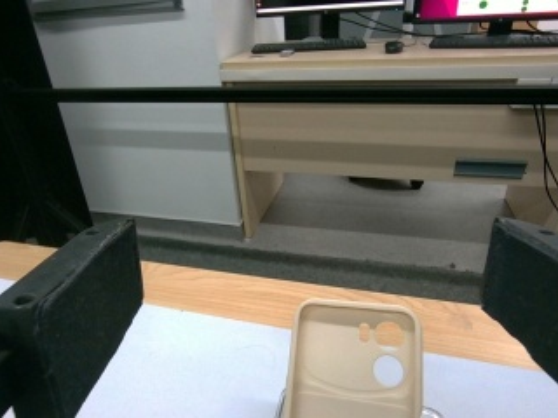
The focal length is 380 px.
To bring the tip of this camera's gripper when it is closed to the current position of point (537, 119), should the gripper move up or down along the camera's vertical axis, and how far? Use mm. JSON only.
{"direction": "up", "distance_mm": 266}

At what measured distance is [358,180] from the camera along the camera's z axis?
2.164 m

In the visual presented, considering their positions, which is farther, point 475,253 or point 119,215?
point 119,215

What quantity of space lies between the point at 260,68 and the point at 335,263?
0.784 m

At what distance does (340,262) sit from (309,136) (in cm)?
51.1

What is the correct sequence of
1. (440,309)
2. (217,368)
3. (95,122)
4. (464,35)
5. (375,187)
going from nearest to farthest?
(217,368), (440,309), (464,35), (95,122), (375,187)

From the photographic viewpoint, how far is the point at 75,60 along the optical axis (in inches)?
57.81

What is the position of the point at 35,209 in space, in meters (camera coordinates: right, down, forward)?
(-0.930, 0.003, 1.433)

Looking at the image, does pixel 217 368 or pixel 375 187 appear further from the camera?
pixel 375 187

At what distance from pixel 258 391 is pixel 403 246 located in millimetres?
1363

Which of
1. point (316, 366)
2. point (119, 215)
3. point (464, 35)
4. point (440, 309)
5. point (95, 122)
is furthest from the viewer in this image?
point (119, 215)

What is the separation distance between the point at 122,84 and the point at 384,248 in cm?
123.0

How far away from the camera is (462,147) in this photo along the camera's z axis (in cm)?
126.0

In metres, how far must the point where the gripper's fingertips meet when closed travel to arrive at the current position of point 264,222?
1.712

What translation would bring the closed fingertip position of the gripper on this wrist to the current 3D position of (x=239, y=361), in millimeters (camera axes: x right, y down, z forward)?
(-45, 137, 243)

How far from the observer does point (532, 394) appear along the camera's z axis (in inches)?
12.07

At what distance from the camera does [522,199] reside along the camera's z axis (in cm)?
162.9

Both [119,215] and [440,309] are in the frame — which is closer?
[440,309]

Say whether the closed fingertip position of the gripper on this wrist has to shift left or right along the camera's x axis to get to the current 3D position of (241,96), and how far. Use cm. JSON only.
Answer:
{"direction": "left", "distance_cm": 11.1}

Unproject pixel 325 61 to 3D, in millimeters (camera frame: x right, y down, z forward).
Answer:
(151, -483, 1239)

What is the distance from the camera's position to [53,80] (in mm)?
1540

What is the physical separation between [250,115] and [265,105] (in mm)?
78

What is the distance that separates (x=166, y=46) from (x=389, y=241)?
1163mm

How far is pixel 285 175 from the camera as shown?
2.271 meters

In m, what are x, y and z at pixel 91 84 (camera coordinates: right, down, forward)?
(-0.748, -0.498, 1.497)

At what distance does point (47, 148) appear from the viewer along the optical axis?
1422 mm

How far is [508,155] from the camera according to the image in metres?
1.231
